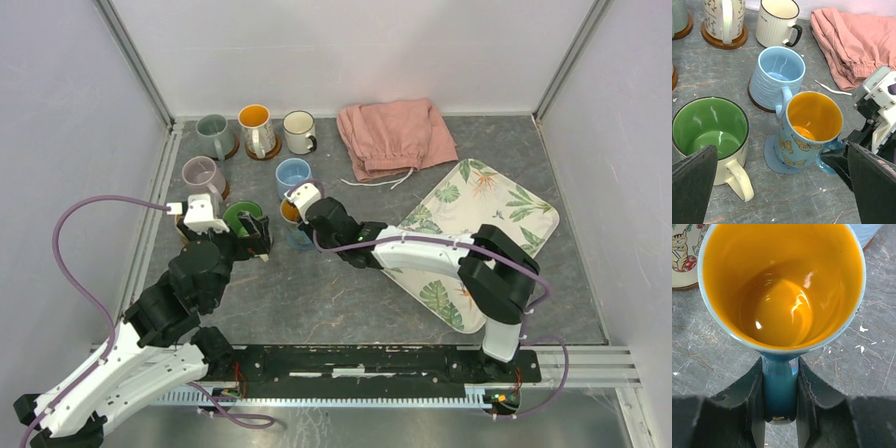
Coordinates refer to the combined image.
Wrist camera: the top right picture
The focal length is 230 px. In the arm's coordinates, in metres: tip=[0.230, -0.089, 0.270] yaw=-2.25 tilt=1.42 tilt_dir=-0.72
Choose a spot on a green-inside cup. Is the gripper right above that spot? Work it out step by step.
Green-inside cup: at (711, 129)
Going straight down, the gripper lands at: (744, 213)
Offset right in the image ≈ -0.069 m
Offset up in the image ≈ 0.132 m
Image right, in the arm's axes = (cos(yaw), sin(yaw)) = (cos(-2.25), sin(-2.25)) = (-0.628, -0.778)
Image up, in the arm's axes = (-sin(yaw), cos(yaw)) = (0.778, -0.628)
Move = offset right × image right + offset up × image up = -0.069 × (-0.628, -0.778) + 0.132 × (0.778, -0.628) = (0.146, -0.029) m
Target = tip + move = (0.230, -0.089) + (0.146, -0.029) = (0.376, -0.118) m
Distance to move = √(0.146² + (-0.029)²) = 0.149 m
Lined up (within 0.02 m)? 0.149 ≥ 0.02, so no
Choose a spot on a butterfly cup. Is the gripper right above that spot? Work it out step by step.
Butterfly cup: at (810, 129)
Going straight down, the gripper lands at: (744, 213)
Offset right in the image ≈ 0.104 m
Offset up in the image ≈ 0.138 m
Image right, in the arm's axes = (cos(yaw), sin(yaw)) = (cos(-2.25), sin(-2.25)) = (-0.628, -0.778)
Image up, in the arm's axes = (-sin(yaw), cos(yaw)) = (0.778, -0.628)
Move = offset right × image right + offset up × image up = 0.104 × (-0.628, -0.778) + 0.138 × (0.778, -0.628) = (0.042, -0.168) m
Target = tip + move = (0.230, -0.089) + (0.042, -0.168) = (0.272, -0.257) m
Distance to move = √(0.042² + (-0.168)²) = 0.173 m
Lined up (within 0.02 m)? 0.173 ≥ 0.02, so no
